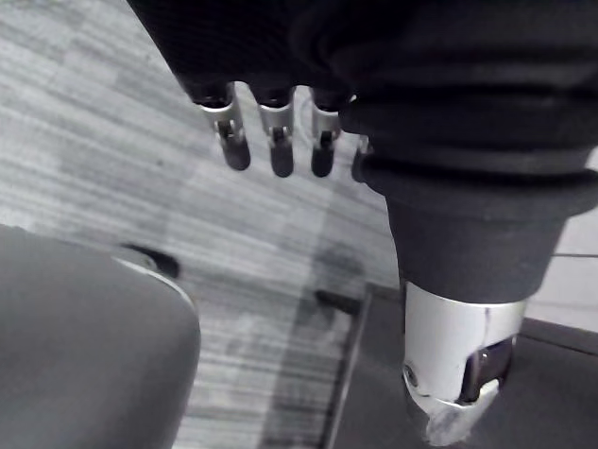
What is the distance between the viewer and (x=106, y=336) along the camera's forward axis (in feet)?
0.51

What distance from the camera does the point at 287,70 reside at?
0.08 metres

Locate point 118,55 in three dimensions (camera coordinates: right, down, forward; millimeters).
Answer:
(-345, -323, 567)

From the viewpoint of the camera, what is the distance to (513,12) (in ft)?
0.13

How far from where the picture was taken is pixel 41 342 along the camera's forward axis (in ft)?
0.44

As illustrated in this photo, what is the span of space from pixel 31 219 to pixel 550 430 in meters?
0.73

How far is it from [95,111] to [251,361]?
586 mm

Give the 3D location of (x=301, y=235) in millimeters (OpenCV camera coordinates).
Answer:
(7, 29, 692)

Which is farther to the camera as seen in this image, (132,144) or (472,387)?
(132,144)

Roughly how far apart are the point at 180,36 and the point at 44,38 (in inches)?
26.67

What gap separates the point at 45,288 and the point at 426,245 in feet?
0.63

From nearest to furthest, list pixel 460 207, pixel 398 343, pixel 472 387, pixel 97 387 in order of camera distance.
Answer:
pixel 460 207 → pixel 472 387 → pixel 97 387 → pixel 398 343

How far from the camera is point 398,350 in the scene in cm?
35.2

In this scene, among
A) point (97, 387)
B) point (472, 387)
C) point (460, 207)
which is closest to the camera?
point (460, 207)

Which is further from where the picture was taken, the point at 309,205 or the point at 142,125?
the point at 309,205

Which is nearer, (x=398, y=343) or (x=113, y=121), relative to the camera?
(x=398, y=343)

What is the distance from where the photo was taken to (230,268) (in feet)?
2.04

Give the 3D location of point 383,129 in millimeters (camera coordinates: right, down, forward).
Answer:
(19, -22, 65)

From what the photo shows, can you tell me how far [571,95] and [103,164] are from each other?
65.2 cm

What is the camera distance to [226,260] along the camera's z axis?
0.62 m

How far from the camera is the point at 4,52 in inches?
19.55

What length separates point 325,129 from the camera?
13.9cm

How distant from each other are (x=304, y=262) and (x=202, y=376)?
12.75 inches
